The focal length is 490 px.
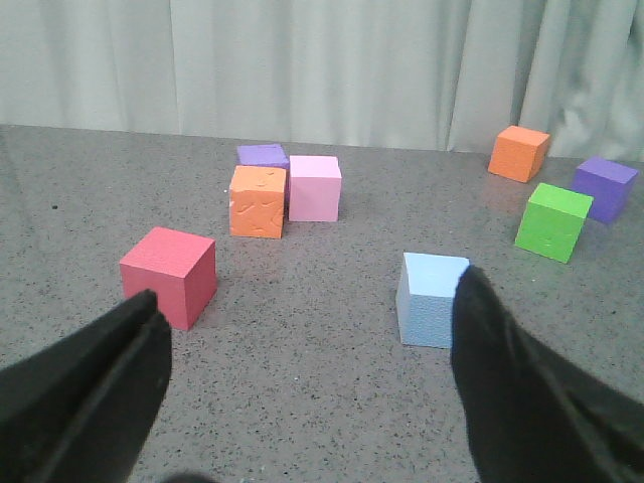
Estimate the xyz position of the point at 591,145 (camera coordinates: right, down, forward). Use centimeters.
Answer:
(44.3, -12.2, 82.2)

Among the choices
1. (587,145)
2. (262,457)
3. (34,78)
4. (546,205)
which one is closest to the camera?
(262,457)

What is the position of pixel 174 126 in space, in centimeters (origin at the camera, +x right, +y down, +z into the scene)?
(-24.1, -15.1, 80.5)

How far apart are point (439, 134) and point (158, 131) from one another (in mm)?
461

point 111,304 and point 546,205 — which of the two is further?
point 546,205

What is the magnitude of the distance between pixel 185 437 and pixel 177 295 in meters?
0.114

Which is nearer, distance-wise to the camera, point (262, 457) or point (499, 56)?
point (262, 457)

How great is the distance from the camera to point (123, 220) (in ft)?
1.915

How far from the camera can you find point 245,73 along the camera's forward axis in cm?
75.9

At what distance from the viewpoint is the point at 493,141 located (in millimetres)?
816

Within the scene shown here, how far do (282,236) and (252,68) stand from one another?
1.029 ft

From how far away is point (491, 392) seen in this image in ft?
0.296

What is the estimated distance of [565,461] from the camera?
0.070m

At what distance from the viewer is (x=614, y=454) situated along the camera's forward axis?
0.064 m

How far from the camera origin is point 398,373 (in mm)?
412

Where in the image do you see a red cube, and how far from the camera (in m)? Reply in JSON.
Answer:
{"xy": [169, 277], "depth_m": 0.408}

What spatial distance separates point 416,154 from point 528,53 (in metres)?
0.221

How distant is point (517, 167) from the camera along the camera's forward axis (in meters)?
0.734
